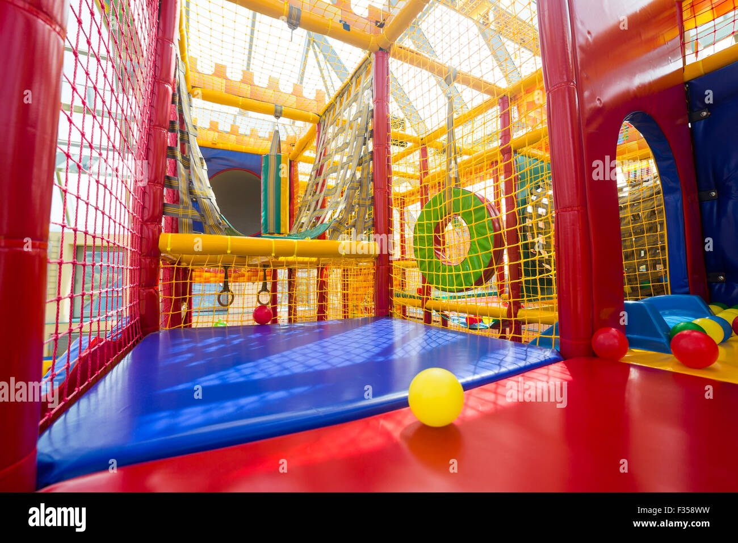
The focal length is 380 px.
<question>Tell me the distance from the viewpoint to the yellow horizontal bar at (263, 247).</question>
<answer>178 centimetres</answer>
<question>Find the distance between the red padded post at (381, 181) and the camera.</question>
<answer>209 centimetres</answer>
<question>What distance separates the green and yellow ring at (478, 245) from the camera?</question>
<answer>172 centimetres</answer>
